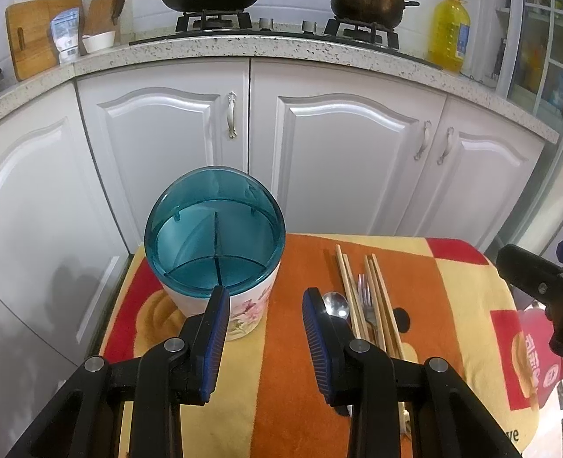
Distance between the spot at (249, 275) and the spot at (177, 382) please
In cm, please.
15.9 centimetres.
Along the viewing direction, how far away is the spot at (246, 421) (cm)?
20.8 centimetres.
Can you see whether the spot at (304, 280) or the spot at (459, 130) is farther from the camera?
The spot at (459, 130).
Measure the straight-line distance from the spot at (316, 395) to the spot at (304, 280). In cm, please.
14.7 centimetres.
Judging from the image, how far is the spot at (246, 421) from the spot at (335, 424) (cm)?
8.8 centimetres.
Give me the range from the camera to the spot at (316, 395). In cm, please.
23.4 centimetres.
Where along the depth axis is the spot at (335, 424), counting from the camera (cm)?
21.1 centimetres.
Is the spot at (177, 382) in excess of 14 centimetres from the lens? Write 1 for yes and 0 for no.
0
